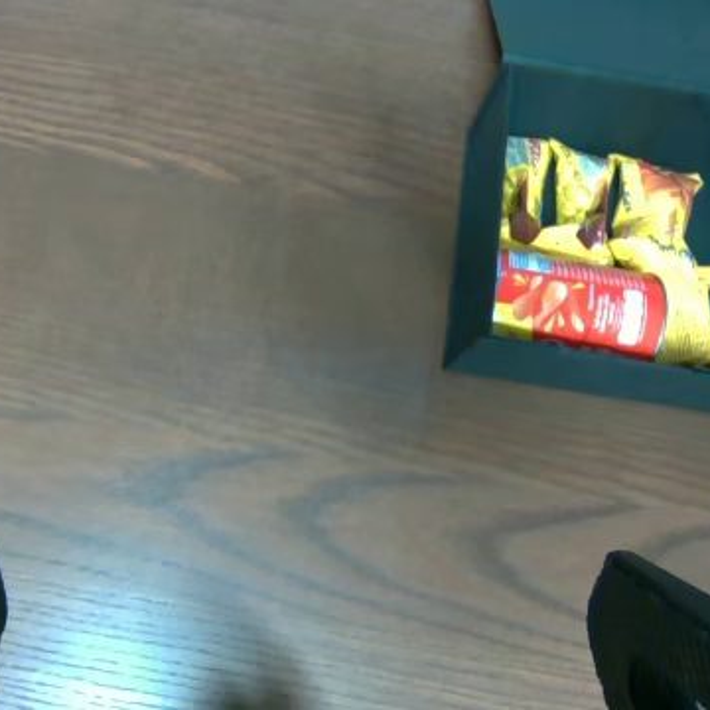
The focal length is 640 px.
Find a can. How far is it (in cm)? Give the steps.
Pixel: (588, 306)
Opposite edges: (496, 290), (666, 319)
Size in the image = √((666 − 496)² + (319 − 290)²) = 172 px
True size ≈ 9.6 cm
Depth = focal length × true size ÷ size in the image = 640 × 9.6 ÷ 172 = 35.7 cm
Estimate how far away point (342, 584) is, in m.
0.38
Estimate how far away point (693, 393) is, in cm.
37.4
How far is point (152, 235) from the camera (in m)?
0.44
